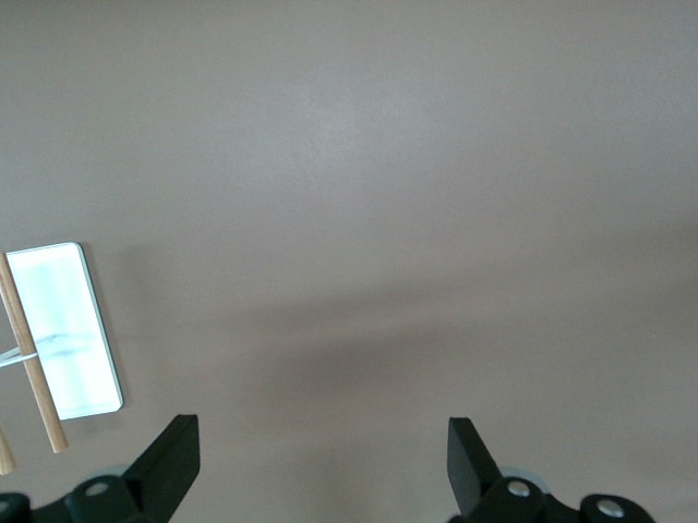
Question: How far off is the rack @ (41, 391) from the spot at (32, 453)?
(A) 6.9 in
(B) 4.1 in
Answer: A

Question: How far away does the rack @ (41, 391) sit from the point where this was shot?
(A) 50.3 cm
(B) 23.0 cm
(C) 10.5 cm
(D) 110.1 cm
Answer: A

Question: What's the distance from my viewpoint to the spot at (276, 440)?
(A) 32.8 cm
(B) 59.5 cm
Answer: B

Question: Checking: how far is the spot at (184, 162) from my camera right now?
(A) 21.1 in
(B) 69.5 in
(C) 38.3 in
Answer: A

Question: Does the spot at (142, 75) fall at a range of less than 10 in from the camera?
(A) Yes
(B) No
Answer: B

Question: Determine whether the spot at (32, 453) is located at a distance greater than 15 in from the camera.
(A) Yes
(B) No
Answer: A

